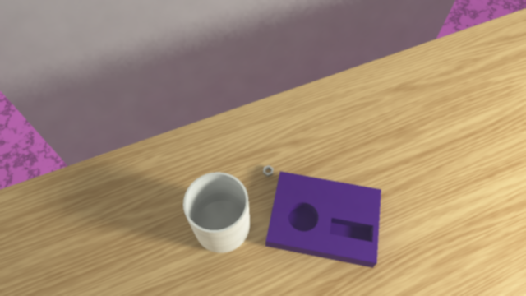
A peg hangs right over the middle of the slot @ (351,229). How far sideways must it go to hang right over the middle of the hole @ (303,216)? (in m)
0.04

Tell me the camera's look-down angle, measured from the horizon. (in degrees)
59

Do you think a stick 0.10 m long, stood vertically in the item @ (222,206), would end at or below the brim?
no

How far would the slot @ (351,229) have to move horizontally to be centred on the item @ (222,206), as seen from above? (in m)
0.12

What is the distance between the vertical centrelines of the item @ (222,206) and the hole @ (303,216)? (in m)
0.07

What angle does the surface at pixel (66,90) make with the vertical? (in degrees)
0

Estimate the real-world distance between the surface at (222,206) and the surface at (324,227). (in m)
0.10

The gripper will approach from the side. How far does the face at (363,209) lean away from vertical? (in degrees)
90

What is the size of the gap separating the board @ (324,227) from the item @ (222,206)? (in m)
0.02

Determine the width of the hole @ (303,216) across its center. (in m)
0.03

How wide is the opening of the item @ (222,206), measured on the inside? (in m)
0.05

